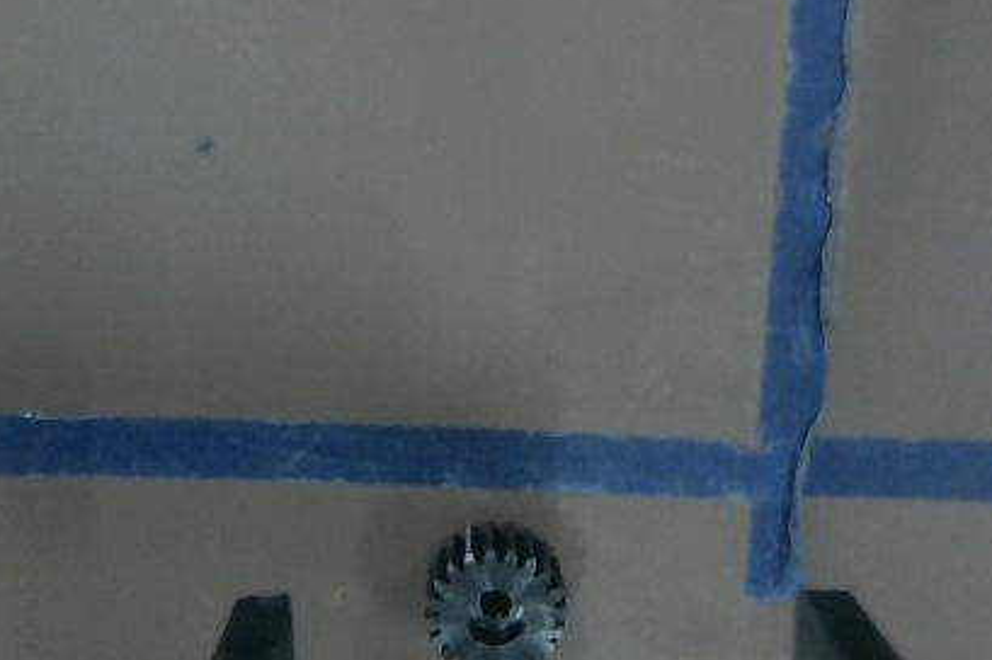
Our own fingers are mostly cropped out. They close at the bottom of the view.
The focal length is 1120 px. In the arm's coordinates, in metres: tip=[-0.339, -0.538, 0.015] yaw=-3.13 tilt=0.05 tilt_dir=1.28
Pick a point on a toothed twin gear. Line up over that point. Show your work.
Toothed twin gear: pixel (498, 590)
Where the gripper would land: (534, 594)
Gap right in the picture: about -0.006 m
Gap up in the picture: about 0.000 m
Picture right, in the arm's axes = (cos(yaw), sin(yaw)) = (cos(-3.13), sin(-3.13)) = (-1.000, -0.012)
Picture up, in the arm's axes = (-sin(yaw), cos(yaw)) = (0.012, -1.000)
Move = gap right * picture right + gap up * picture up = -0.006 * (-1.000, -0.012) + 0.000 * (0.012, -1.000) = (0.006, 0.000) m
Goal = tip + move = (-0.339, -0.538) + (0.006, 0.000) = (-0.333, -0.538) m
Length of the move = sqrt(0.006^2 + 0.000^2) = 0.006 m
Already lined up (within 0.02 m)? 0.006 < 0.02, so yes
